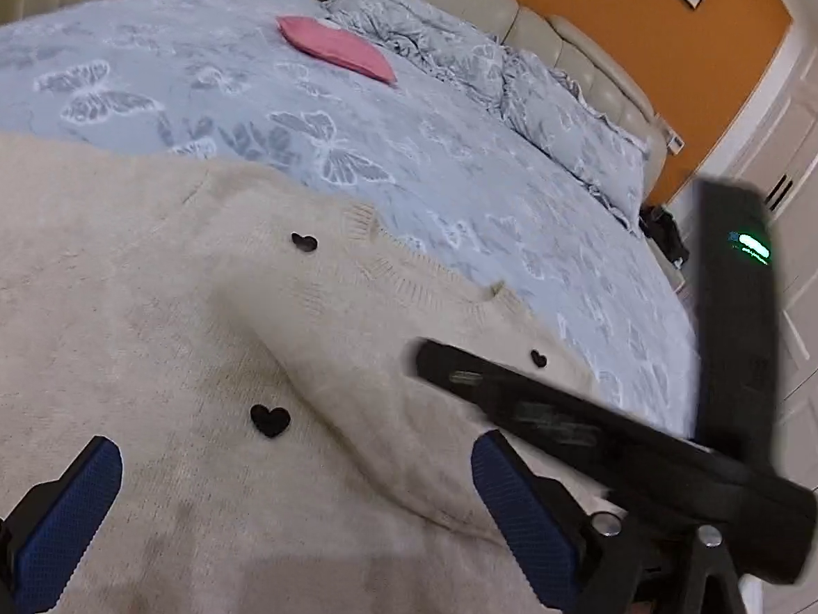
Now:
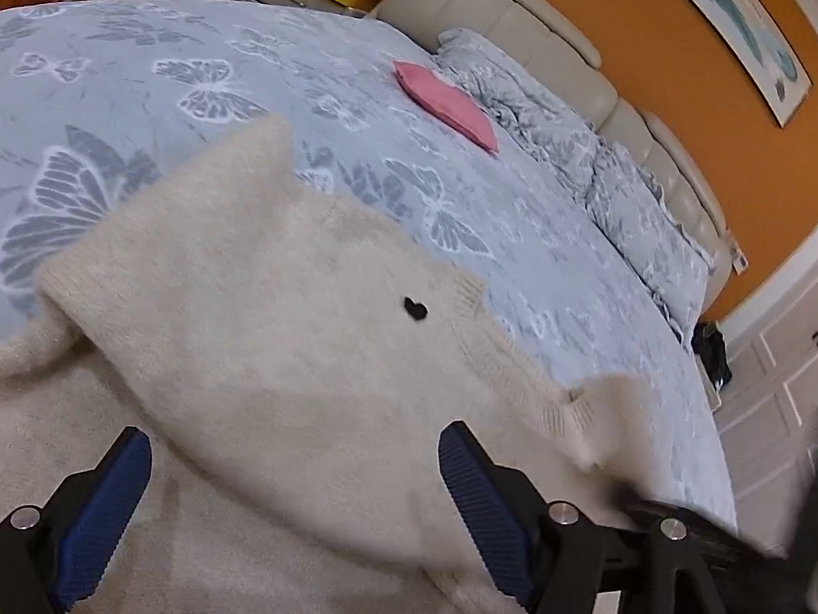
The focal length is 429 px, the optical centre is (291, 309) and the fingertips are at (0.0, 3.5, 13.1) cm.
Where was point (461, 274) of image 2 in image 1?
[352, 202]
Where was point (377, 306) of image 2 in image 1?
[263, 248]
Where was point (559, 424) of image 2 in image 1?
[480, 319]
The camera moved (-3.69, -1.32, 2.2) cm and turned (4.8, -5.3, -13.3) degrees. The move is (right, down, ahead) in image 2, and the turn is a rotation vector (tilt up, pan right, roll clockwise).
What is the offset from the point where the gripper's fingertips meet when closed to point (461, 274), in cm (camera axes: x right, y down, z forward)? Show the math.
In image 1: (352, 202)
Lens distortion: too large to triangulate
Estimated depth: about 32.0 cm
Right of the camera: about 13.4 cm
Down from the camera: about -2.8 cm
From the fingertips = (right, down, depth) - fingertips = (13.4, -2.8, 32.0) - (0.0, 3.5, 13.1) = (13.4, -6.3, 18.9) cm
Between the fingers? no
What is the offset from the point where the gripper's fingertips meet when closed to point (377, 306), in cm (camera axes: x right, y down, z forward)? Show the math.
In image 1: (263, 248)
Lens distortion: small
With the camera's turn undone = (263, 248) rotated by (-4.8, 5.3, 13.3) degrees = (313, 284)
Disparity in x = 313 - 377 = -64 px
Pixels from centre = 313 - 291 = 22 px
Depth = (focal length * move right - pixels from centre * move ahead) / disparity = (429 * (-3.69) - 22 * 2.2) / (-64) = (-1583.01 - 48.4) / (-64) = -1631.41 / (-64) = 25.5 cm
Right of the camera = (x - centre x) * depth / focal length = (377 - 291) * 25.5 / 429 = 5.1 cm
Down from the camera = (y - centre y) * depth / focal length = (306 - 309) * 25.5 / 429 = -0.2 cm
From the fingertips = (right, down, depth) - fingertips = (5.1, -0.2, 25.5) - (0.0, 3.5, 13.1) = (5.1, -3.7, 12.4) cm
Between the fingers? no
